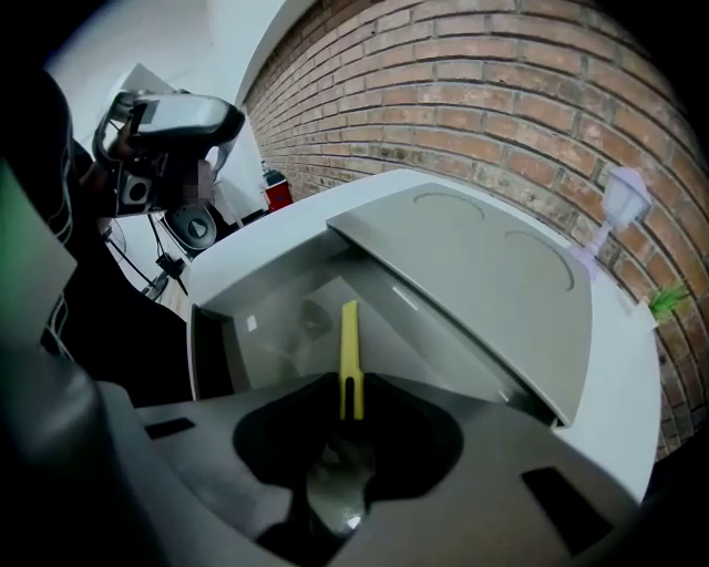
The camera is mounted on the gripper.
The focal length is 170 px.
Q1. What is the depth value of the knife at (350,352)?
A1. 115 millimeters

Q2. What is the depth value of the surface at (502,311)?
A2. 83 millimeters

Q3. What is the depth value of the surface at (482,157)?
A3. 258 millimeters

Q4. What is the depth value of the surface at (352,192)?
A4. 331 millimeters

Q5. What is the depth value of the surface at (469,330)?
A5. 80 millimeters

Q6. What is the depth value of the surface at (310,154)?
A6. 773 millimeters

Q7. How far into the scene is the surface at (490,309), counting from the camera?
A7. 85 millimeters

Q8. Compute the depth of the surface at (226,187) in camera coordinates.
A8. 1547 millimeters

